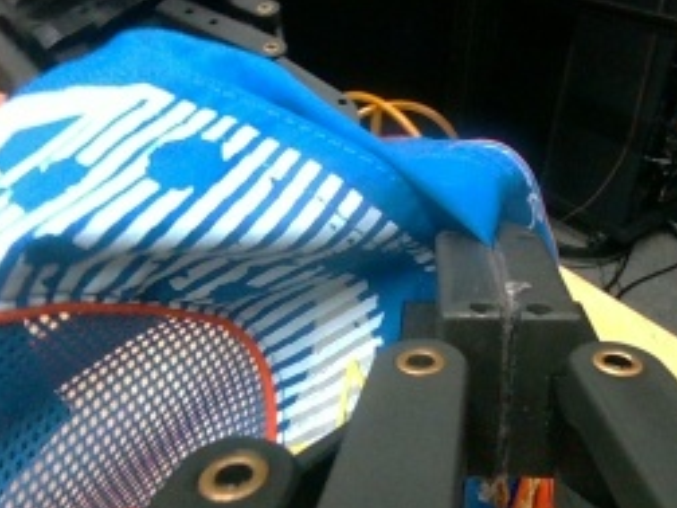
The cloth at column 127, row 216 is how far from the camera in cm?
11.6cm
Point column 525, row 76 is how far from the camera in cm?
159.9cm
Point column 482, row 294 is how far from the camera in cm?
8.4cm
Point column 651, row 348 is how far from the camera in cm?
53.1cm
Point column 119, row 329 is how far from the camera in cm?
10.7cm
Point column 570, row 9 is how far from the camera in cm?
125.7cm
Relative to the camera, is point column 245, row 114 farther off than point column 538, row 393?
Yes
